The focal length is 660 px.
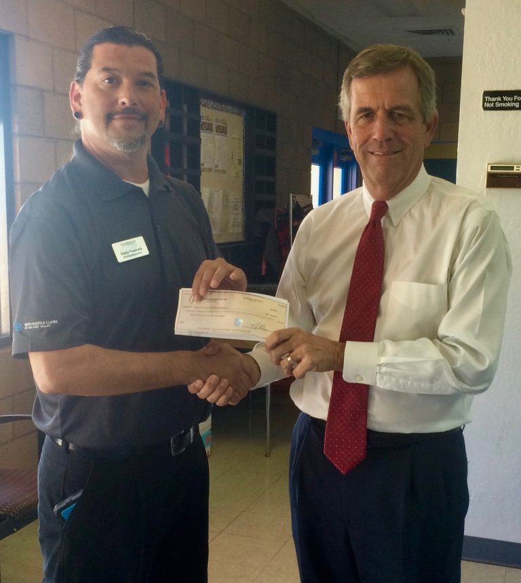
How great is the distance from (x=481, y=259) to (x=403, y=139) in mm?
355

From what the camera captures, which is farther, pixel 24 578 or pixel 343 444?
pixel 24 578

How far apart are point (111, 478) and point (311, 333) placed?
2.12 feet

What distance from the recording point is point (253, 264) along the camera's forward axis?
5.73 m

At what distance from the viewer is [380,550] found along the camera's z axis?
1.65 meters

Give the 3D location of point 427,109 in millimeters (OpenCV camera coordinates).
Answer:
(424, -464, 1677)

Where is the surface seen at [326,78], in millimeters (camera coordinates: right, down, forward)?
(757, -2435, 7543)

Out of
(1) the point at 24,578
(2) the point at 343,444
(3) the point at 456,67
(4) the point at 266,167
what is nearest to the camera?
(2) the point at 343,444

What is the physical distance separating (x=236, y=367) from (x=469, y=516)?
1.68m

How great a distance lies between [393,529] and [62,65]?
2.79 meters

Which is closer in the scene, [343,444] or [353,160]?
[343,444]

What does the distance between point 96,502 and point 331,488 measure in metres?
0.60

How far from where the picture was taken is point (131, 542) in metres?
1.72

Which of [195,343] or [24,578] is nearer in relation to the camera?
[195,343]

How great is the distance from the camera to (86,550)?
1.66 m

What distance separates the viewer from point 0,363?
3.12 meters

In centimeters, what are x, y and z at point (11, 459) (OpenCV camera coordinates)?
(-122, 82, 322)

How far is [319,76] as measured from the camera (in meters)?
7.33

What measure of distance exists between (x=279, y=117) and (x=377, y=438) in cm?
505

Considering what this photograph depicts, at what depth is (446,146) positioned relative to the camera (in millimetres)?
9508

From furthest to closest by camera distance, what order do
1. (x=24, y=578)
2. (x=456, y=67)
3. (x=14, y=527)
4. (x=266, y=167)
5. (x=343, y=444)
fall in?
(x=456, y=67) → (x=266, y=167) → (x=24, y=578) → (x=14, y=527) → (x=343, y=444)

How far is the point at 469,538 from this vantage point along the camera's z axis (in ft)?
9.71

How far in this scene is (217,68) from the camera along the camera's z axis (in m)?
5.07
